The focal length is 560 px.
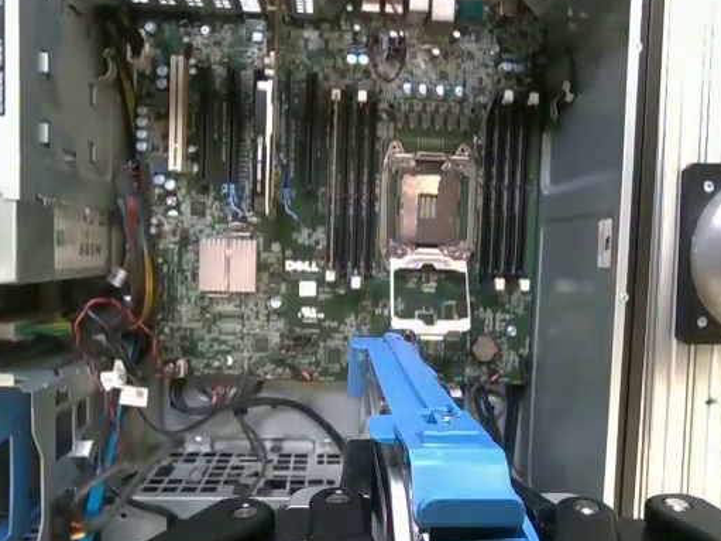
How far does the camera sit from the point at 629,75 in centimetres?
32.2

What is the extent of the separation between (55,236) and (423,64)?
298mm

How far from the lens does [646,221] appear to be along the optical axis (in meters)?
0.32

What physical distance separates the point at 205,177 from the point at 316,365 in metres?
0.17

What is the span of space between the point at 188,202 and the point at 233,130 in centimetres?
6.7

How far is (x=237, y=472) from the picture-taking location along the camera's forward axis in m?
0.42

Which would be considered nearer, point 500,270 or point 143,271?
point 143,271

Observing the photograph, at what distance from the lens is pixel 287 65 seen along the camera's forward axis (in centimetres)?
44.4

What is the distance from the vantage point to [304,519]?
0.382ft

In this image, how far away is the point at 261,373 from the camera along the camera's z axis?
0.46 metres

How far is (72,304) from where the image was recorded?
42.3 centimetres

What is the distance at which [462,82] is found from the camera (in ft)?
1.49

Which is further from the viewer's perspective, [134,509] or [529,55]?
[529,55]

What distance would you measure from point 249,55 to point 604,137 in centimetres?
27.3

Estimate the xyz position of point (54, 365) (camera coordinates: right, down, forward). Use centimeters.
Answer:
(-19.3, 6.0, 35.1)

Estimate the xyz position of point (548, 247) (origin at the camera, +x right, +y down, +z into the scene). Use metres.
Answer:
(0.150, -0.018, 0.445)

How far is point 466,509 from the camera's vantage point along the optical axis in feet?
0.37

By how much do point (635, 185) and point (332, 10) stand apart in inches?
10.39

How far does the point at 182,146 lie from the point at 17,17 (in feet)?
0.49

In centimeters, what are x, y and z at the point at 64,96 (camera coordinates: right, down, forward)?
(-17.9, -10.5, 34.1)

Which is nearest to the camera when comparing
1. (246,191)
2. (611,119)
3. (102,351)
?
(611,119)

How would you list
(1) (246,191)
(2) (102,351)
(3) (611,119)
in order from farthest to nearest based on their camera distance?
(1) (246,191), (2) (102,351), (3) (611,119)

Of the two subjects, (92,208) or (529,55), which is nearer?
(92,208)
